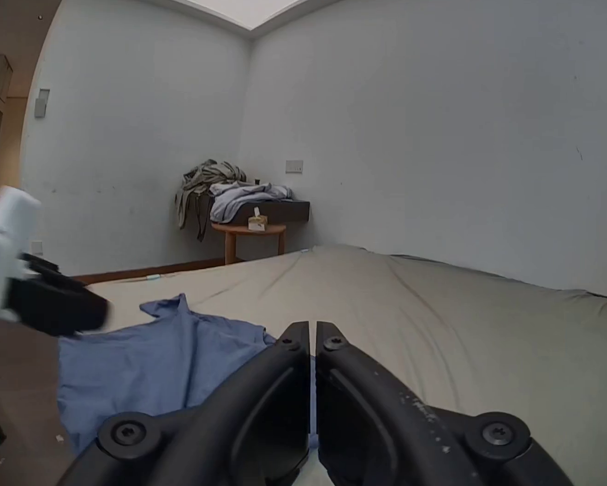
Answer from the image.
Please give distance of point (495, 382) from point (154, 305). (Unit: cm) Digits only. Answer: 86.4
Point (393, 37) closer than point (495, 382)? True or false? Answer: false
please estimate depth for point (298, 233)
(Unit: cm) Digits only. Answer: 194.5
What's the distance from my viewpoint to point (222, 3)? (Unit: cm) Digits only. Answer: 161.5
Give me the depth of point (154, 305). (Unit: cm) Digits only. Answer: 66.4
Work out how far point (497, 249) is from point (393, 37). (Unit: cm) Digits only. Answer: 139.1
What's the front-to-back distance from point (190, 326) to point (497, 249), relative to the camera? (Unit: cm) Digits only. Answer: 49.5
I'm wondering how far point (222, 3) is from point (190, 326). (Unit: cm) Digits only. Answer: 261.0
